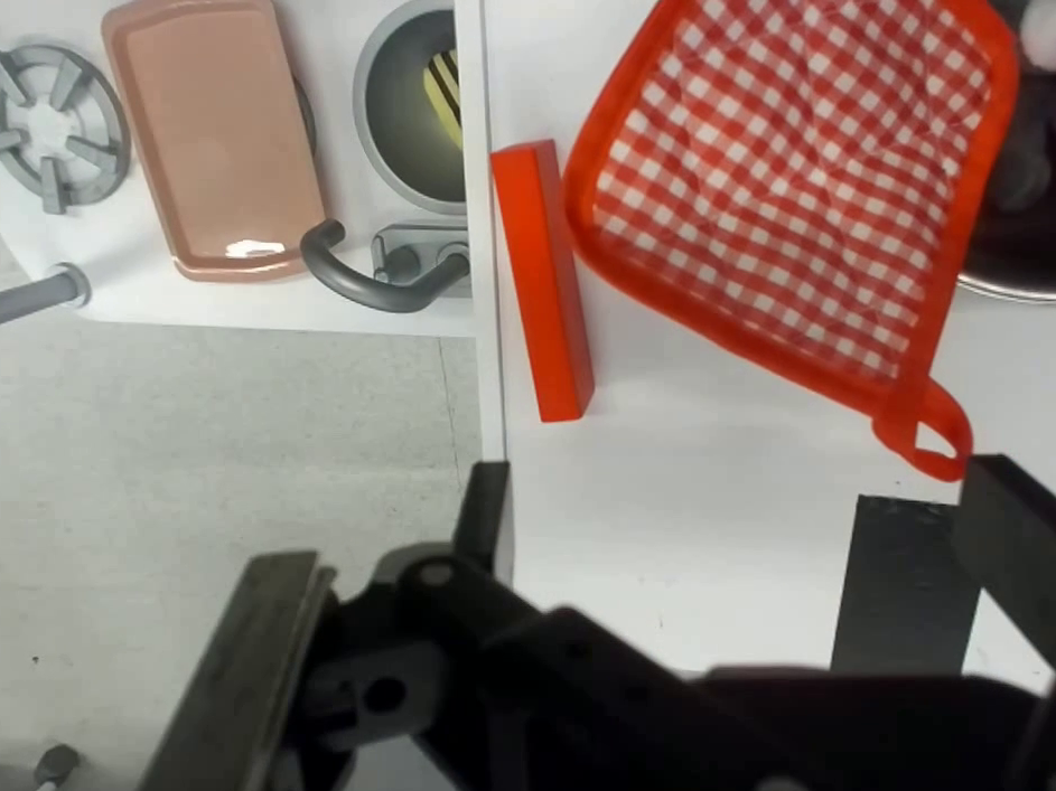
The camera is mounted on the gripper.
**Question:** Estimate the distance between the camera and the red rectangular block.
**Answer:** 10.4 inches

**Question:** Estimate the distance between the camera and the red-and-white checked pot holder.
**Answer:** 8.2 inches

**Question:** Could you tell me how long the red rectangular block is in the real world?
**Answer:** 3.5 inches

